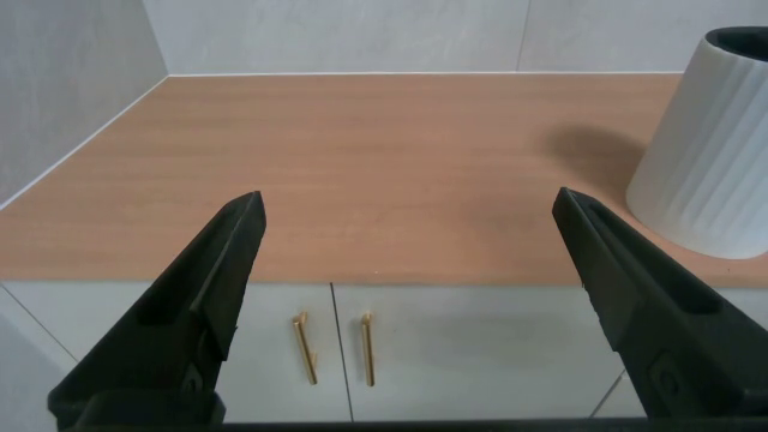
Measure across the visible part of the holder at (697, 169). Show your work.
True span ≈ 21.2 cm
Edge pixels: (697, 48), (697, 251)
Span in pixels = 251 - 48 = 203 px
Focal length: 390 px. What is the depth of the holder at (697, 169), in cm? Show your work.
Depth = focal length × true span / span in pixels = 390 × 21.2 / 203 = 40.7 cm
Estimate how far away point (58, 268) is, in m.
0.41
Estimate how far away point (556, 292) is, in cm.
42.8
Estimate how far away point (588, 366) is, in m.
0.55
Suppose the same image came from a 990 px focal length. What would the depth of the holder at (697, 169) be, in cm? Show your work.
Depth = focal length × true span / span in pixels = 990 × 21.2 / 203 = 103.4 cm
